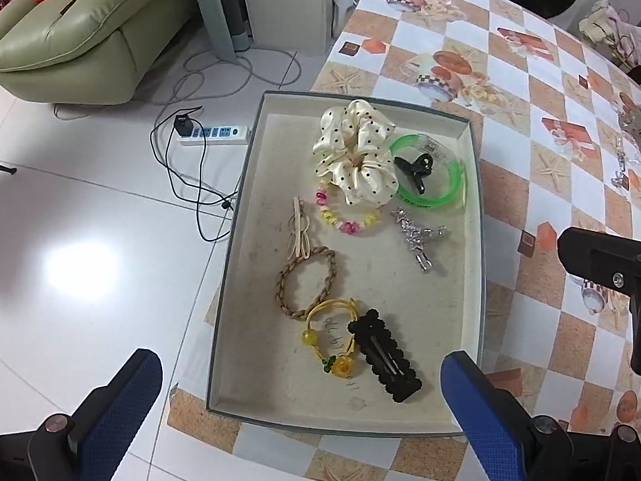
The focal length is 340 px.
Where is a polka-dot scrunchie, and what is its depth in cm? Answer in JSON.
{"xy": [356, 151], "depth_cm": 27.9}
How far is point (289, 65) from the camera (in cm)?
105.8
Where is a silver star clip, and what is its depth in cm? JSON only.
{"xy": [418, 238], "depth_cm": 28.4}
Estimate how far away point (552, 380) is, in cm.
25.6
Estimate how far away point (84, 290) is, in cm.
90.7
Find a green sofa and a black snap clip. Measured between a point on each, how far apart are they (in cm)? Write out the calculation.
Green sofa: pixel (90, 10), depth ≈ 52.6 cm
Black snap clip: pixel (385, 354), depth ≈ 26.2 cm
Gap across the image ≈ 89.3 cm
Depth gap = 52.6 - 26.2 = 26.4 cm
Straight-line distance = √(gap across the image² + depth gap²) = √(89.3² + 26.4²) = 93.1 cm
